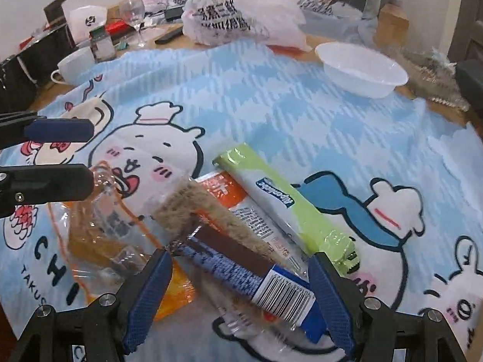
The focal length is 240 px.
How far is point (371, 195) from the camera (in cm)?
17.9
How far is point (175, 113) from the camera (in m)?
0.265
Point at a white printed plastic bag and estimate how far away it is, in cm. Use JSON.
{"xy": [252, 1], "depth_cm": 27.6}
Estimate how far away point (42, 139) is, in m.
0.134
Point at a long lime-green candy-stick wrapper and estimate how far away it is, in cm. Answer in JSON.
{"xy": [310, 229], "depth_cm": 15.2}
